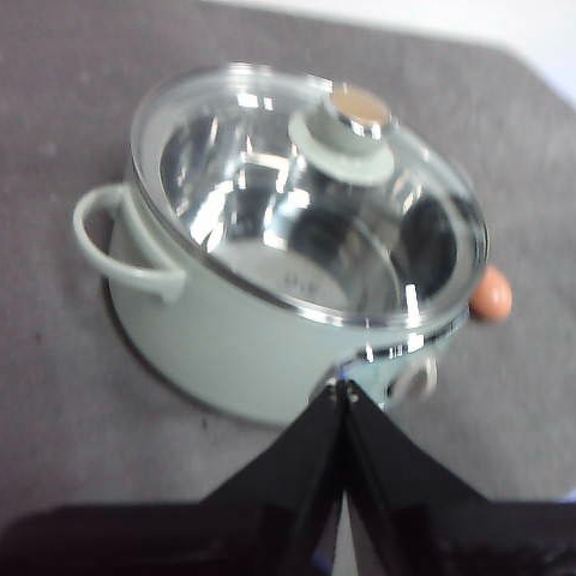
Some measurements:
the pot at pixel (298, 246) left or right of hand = left
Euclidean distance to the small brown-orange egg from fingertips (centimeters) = 42.2
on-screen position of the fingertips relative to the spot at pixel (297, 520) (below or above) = above
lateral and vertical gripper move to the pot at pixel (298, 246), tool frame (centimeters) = 3.9 to the left; 6.2 down
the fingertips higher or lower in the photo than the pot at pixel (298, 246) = lower
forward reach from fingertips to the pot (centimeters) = 35.0
